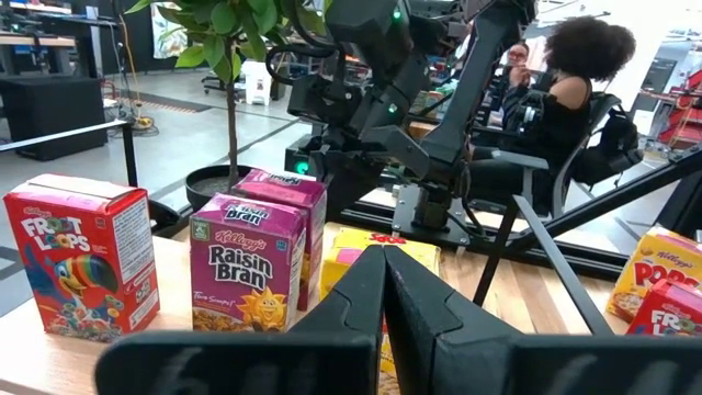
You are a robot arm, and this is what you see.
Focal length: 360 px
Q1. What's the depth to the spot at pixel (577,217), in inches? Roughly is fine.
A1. 21 inches

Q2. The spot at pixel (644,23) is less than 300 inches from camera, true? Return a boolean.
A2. true

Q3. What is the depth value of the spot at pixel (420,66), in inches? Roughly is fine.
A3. 15 inches

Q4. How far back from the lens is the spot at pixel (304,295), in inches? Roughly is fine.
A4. 13 inches

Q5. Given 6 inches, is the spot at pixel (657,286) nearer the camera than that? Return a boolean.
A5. false

